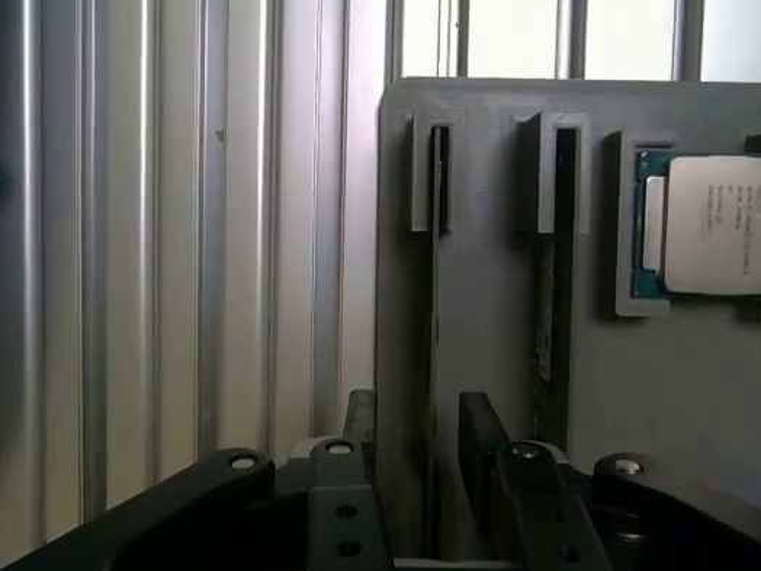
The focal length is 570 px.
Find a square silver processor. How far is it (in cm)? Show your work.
Location: (728, 202)
Endpoints: (723, 295), (730, 156)
Size in the image = sqrt((730 - 723)^2 + (295 - 156)^2) = 139 px
Real size ≈ 4.2 cm
Depth = focal length * real size / size in the image = 570 * 4.2 / 139 = 17.2 cm
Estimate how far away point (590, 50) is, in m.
0.191
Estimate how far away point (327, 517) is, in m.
0.084
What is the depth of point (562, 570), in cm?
7.0
